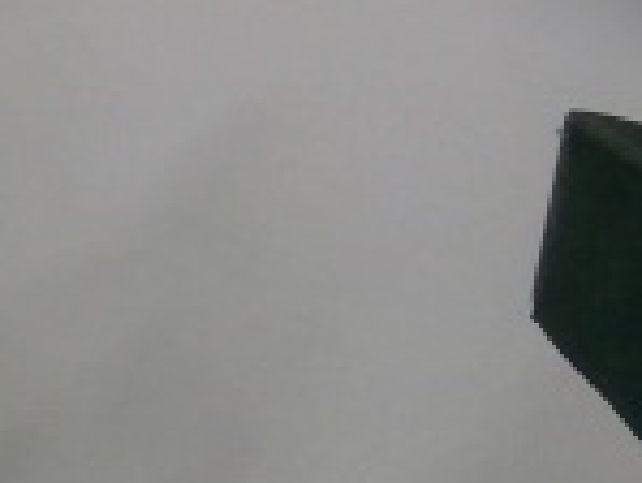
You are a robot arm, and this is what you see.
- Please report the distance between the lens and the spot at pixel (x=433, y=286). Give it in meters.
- I'd say 0.187 meters.
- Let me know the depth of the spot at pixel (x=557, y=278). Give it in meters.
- The depth is 0.111 meters.
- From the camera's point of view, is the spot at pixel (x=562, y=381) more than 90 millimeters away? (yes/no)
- yes
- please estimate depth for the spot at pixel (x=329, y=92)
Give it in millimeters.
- Estimated at 201 millimeters.
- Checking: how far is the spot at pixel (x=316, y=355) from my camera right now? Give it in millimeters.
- 174 millimeters from the camera.
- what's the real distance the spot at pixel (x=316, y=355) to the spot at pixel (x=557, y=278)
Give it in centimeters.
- approx 7.1 centimeters
